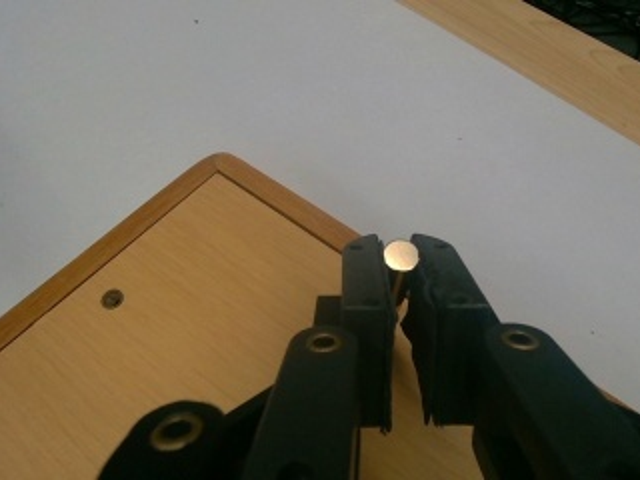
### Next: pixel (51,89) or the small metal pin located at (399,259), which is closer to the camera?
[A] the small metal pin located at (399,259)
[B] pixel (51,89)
[A] the small metal pin located at (399,259)

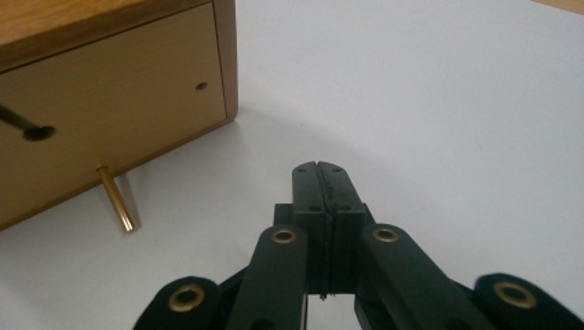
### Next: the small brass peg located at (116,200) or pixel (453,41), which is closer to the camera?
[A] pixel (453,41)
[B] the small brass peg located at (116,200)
[B] the small brass peg located at (116,200)

